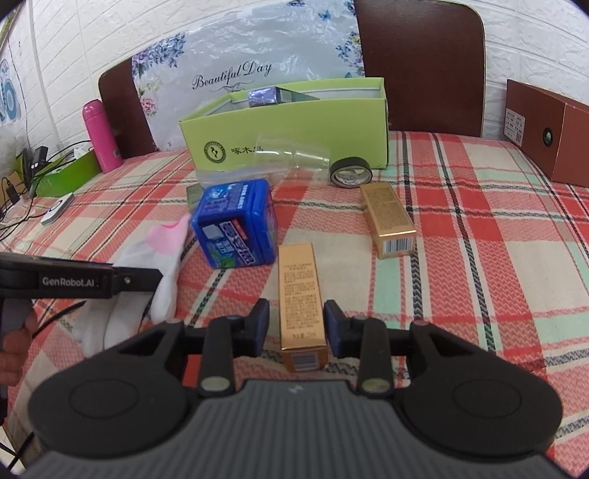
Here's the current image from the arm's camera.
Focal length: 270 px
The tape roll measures 4.6cm across.
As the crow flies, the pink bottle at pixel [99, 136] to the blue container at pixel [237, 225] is 60.2cm.
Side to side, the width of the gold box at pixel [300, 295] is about 2.1cm.
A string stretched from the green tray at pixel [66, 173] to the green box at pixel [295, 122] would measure 59.3cm.
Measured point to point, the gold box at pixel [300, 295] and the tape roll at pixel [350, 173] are 18.7cm apart.
